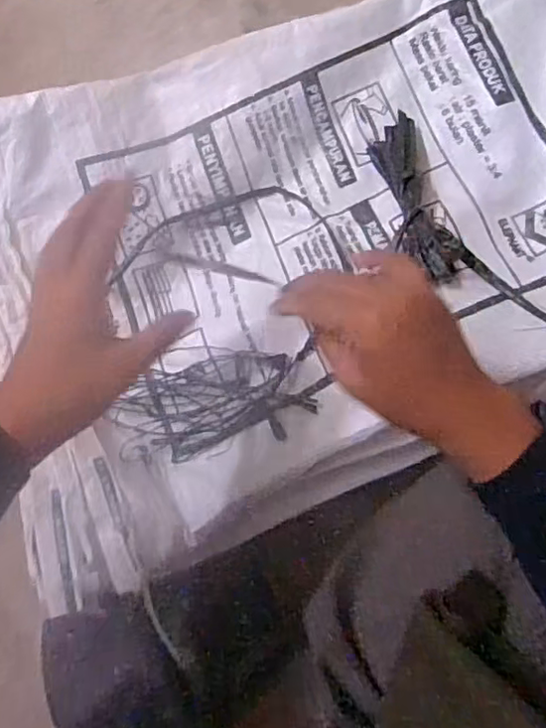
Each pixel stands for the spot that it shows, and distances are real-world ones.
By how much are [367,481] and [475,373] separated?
0.186 metres

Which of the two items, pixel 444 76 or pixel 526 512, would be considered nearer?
pixel 526 512

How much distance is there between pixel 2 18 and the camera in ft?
2.437

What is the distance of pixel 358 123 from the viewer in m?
0.559

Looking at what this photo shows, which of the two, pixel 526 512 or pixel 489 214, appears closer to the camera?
pixel 526 512

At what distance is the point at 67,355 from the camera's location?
0.314 meters

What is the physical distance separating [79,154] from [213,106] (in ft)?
0.442

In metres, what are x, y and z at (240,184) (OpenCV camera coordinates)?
(-0.031, -0.179, 0.565)

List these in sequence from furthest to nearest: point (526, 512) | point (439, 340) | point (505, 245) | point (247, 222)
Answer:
1. point (247, 222)
2. point (505, 245)
3. point (526, 512)
4. point (439, 340)

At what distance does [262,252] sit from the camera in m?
0.565

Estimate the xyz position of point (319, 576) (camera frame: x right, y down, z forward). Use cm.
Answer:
(3.5, 14.9, 49.2)

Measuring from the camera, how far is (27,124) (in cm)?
51.0

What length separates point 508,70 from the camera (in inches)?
20.64

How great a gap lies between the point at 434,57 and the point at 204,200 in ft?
0.890

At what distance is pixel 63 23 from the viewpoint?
0.749 meters

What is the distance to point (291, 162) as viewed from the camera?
22.28 inches

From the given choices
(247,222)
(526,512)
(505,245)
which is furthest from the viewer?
(247,222)

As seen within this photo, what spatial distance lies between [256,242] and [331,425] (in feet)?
0.619

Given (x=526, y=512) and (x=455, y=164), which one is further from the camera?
(x=455, y=164)

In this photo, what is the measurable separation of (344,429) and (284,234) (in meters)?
0.190

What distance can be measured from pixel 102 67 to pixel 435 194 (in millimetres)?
509

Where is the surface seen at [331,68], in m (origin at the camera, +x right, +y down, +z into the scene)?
(0.059, -0.299, 0.553)

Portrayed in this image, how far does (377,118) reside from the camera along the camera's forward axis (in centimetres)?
55.5
